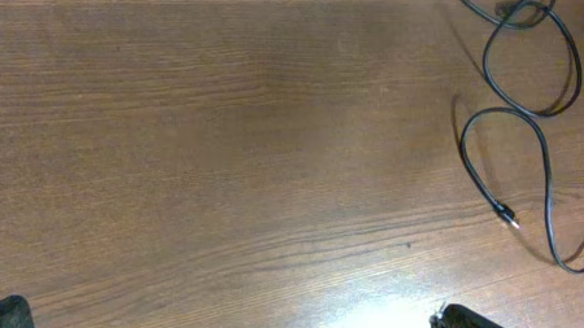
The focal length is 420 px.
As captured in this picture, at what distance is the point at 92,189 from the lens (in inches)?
13.28

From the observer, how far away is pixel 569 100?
24.93 inches

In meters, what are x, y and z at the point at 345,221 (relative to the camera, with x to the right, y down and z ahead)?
(0.054, 0.059, 0.442)

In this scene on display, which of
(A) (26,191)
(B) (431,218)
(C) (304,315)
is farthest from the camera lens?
(B) (431,218)

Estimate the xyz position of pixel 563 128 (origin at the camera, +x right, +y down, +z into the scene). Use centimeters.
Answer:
(36.9, -4.7, 61.9)

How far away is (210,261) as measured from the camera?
373mm

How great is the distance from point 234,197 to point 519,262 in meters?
0.373

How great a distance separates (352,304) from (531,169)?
1.036ft

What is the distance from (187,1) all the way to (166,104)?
0.106 m

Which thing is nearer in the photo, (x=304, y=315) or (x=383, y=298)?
(x=304, y=315)

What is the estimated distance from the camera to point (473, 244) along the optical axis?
20.21 inches

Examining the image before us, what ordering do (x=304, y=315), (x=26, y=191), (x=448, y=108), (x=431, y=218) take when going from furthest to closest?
(x=448, y=108), (x=431, y=218), (x=304, y=315), (x=26, y=191)

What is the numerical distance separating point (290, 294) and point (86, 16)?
1.038 feet

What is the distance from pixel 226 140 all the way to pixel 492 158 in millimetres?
343

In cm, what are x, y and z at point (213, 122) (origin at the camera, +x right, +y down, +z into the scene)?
(-7.5, -3.9, 39.4)

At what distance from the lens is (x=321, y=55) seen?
18.15 inches

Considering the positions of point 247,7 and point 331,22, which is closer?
point 247,7

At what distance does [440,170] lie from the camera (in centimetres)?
50.9

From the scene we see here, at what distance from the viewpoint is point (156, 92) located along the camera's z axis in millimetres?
374

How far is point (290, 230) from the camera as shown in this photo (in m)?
0.412

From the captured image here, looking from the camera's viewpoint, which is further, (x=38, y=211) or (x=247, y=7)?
(x=247, y=7)

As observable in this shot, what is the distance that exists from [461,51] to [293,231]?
12.82 inches

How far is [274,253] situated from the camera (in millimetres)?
401
